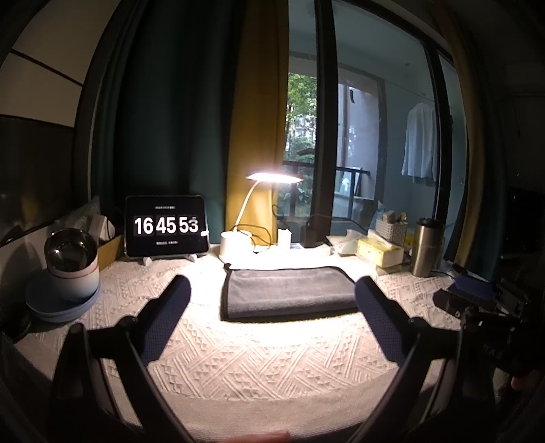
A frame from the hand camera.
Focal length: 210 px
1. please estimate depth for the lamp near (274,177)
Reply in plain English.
From the lens, the lamp near (274,177) is about 47.1 centimetres away.
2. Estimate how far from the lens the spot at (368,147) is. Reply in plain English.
Measured from the camera, the spot at (368,147) is 238.3 centimetres away.
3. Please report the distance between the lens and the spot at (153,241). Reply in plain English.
The picture puts the spot at (153,241) at a depth of 51.9 centimetres.
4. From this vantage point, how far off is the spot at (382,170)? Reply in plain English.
As far as I can tell, the spot at (382,170) is 228.1 centimetres from the camera.
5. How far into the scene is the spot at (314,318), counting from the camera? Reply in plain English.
From the viewpoint of this photo, the spot at (314,318) is 35.5 centimetres away.
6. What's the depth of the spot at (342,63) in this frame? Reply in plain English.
Relative to the camera, the spot at (342,63) sits at a depth of 185.2 centimetres.
